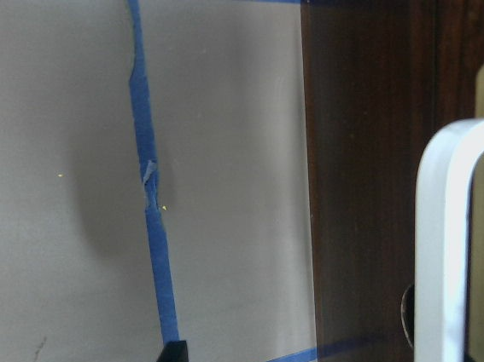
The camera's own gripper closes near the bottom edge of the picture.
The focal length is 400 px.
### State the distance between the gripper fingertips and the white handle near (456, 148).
3.7 in

